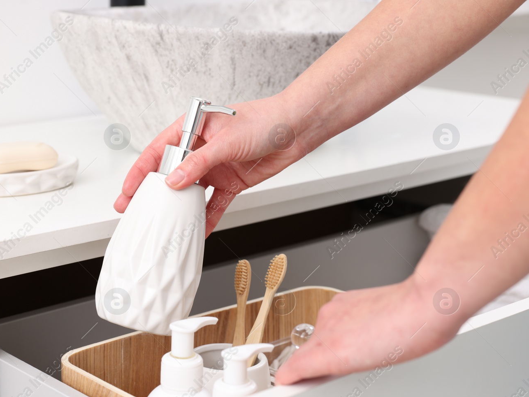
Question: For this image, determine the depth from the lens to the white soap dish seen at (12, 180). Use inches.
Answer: 36.7 inches.

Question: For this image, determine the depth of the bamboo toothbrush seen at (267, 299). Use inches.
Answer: 33.6 inches.

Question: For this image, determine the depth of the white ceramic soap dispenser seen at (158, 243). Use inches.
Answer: 30.1 inches.

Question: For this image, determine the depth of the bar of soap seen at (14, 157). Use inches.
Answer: 36.8 inches.

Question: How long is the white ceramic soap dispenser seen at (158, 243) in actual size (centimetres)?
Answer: It's 19.6 centimetres long.

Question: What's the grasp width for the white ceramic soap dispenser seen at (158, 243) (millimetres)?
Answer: Approximately 74 millimetres.

